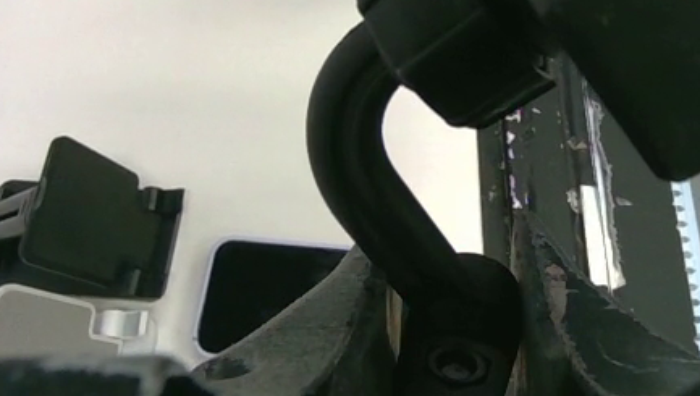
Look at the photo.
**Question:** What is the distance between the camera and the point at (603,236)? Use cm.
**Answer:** Its depth is about 45.1 centimetres.

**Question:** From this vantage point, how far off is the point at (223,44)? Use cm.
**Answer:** It's about 51.8 centimetres away.

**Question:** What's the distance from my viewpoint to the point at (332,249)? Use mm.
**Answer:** The point at (332,249) sits about 453 millimetres away.

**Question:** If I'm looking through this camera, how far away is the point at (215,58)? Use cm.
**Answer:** About 51.4 centimetres.

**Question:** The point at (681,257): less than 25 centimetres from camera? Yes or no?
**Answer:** no

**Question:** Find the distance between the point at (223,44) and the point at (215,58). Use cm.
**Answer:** Straight line: 1.3 centimetres.

